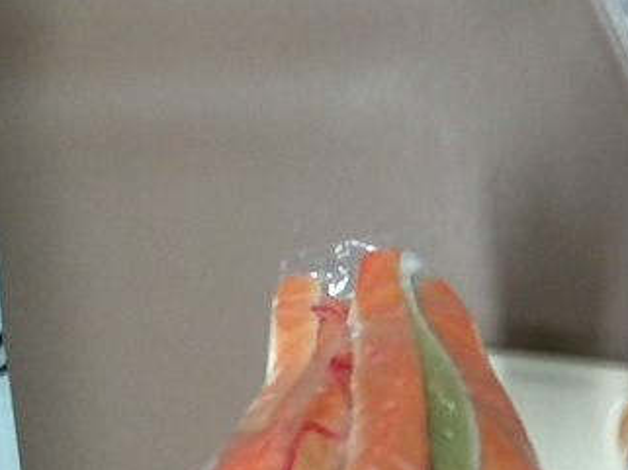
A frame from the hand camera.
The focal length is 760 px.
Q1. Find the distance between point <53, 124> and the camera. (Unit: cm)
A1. The depth is 49.7 cm.

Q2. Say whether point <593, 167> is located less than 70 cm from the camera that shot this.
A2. Yes

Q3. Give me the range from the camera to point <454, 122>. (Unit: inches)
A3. The camera is 16.6 in from point <454, 122>.

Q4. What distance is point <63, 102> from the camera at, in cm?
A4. I'd say 49.4 cm.

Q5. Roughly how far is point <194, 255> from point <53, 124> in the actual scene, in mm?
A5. Just about 117 mm.

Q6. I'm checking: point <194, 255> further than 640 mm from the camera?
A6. No

